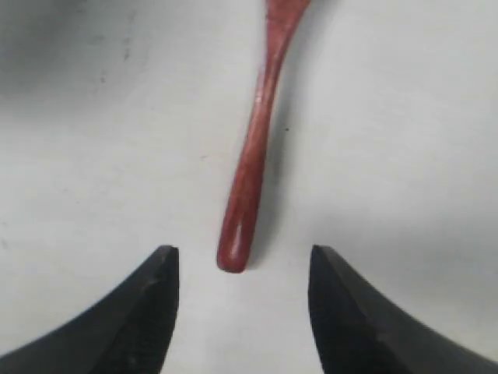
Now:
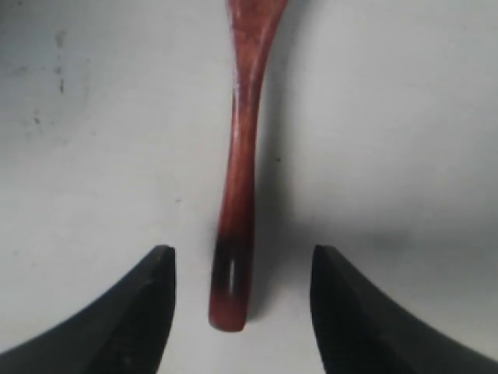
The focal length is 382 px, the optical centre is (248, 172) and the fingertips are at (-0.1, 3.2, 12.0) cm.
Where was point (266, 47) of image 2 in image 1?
[290, 34]
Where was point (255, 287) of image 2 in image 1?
[257, 239]
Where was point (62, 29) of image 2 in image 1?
[135, 8]
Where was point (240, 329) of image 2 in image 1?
[241, 271]
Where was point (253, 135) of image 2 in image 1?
[270, 104]
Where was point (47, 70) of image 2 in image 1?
[118, 40]
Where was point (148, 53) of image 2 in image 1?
[195, 33]
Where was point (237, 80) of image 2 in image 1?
[265, 58]
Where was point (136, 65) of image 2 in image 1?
[185, 41]
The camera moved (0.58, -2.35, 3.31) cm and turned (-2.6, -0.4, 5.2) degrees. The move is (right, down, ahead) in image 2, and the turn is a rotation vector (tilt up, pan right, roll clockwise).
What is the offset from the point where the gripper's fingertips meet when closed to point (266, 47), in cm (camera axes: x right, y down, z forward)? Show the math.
Same point in image 1: (290, 34)
Lens distortion: small
With the camera's turn undone = (290, 34) rotated by (2.6, 0.4, -5.2) degrees = (280, 11)
Disparity in y = 11 - 47 = -36 px
Pixels from centre = 11 - 172 = -161 px
Depth = (focal length * move down - pixels from centre * move ahead) / disparity = (382 * (-2.35) - (-161) * 3.31) / (-36) = (-897.7 - (-532.91)) / (-36) = -364.79 / (-36) = 10.1 cm
Right of the camera = (x - centre x) * depth / focal length = (266 - 248) * 10.1 / 382 = 0.5 cm
Down from the camera = (y - centre y) * depth / focal length = (47 - 172) * 10.1 / 382 = -3.3 cm
From the fingertips = (right, down, depth) - fingertips = (0.5, -3.3, 10.1) - (-0.1, 3.2, 12.0) = (0.6, -6.5, -1.9) cm
Would the fingertips close on that exact spot? no
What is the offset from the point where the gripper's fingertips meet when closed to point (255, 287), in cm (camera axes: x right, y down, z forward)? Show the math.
Same point in image 1: (257, 239)
Lens distortion: small
With the camera's turn undone = (257, 239) rotated by (2.6, 0.4, -5.2) degrees = (265, 220)
Disparity in y = 220 - 287 = -67 px
Pixels from centre = 220 - 172 = 48 px
Depth = (focal length * move down - pixels from centre * move ahead) / disparity = (382 * (-2.35) - 48 * 3.31) / (-67) = (-897.7 - 158.88) / (-67) = -1056.58 / (-67) = 15.8 cm
Right of the camera = (x - centre x) * depth / focal length = (255 - 248) * 15.8 / 382 = 0.3 cm
Down from the camera = (y - centre y) * depth / focal length = (287 - 172) * 15.8 / 382 = 4.8 cm
From the fingertips = (right, down, depth) - fingertips = (0.3, 4.8, 15.8) - (-0.1, 3.2, 12.0) = (0.4, 1.6, 3.8) cm
Would the fingertips close on that exact spot? no
